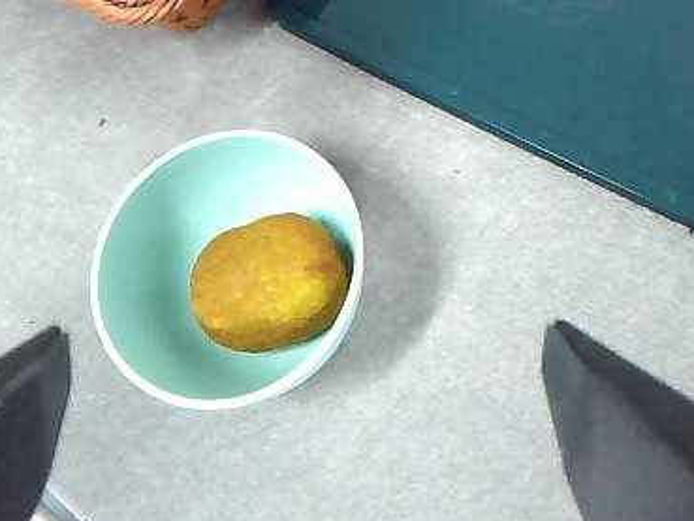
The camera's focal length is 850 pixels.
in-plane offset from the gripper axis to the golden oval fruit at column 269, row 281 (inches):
left by 0.6; down by 4.2
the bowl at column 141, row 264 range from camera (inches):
15.1
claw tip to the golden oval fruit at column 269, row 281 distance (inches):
9.1
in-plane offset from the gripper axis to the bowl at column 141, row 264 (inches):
left by 3.0; down by 4.6
